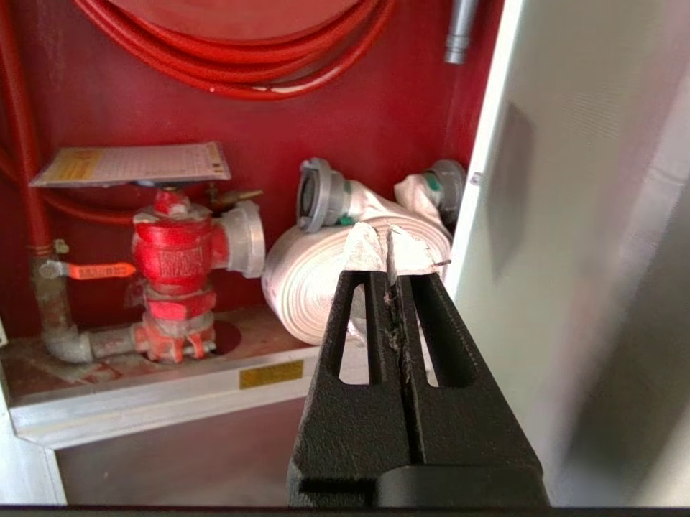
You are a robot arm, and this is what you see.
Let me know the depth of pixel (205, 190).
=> 665 mm
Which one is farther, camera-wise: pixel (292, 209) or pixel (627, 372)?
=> Pixel (292, 209)
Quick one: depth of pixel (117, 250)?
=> 664 mm
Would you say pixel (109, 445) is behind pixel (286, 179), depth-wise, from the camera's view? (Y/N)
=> N
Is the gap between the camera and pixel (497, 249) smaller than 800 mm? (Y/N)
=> Y
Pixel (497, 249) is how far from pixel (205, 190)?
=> 416 mm
